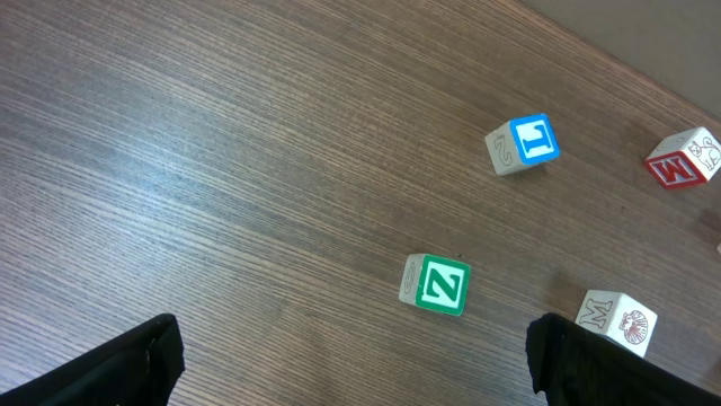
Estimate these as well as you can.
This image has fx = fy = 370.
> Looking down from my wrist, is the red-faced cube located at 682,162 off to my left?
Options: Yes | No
No
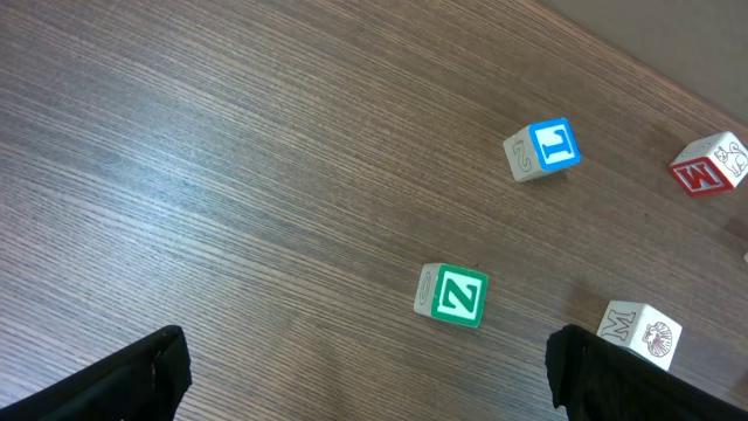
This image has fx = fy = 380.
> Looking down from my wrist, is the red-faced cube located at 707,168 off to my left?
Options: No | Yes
No
